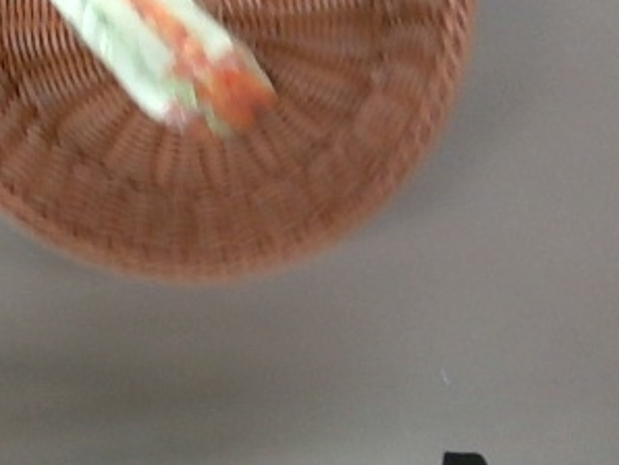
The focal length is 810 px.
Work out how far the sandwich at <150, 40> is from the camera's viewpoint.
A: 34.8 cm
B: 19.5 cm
A
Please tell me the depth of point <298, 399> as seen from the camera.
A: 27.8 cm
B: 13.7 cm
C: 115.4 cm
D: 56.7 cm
D
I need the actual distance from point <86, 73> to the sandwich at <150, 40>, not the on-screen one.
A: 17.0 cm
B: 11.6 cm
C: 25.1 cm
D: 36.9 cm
B
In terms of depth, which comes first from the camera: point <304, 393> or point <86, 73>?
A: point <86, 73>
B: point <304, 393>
A
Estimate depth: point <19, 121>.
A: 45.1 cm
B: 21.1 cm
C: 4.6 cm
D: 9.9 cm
A
